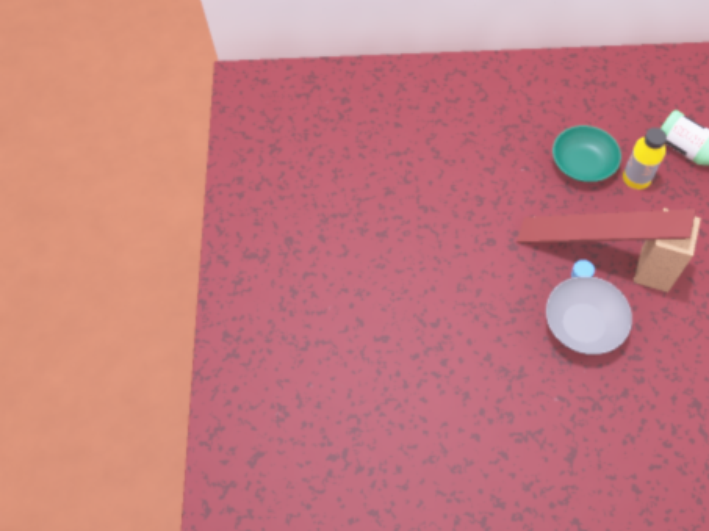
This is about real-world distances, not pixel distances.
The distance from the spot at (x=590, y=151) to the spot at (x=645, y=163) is 11.0 centimetres.
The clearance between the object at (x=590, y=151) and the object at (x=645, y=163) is 1.1 centimetres.
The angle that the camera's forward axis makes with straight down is 28°.
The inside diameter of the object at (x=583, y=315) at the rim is 11.6 centimetres.
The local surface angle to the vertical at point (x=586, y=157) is 89°.
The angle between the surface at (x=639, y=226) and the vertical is 58°.
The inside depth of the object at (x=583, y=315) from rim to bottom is 3.0 centimetres.
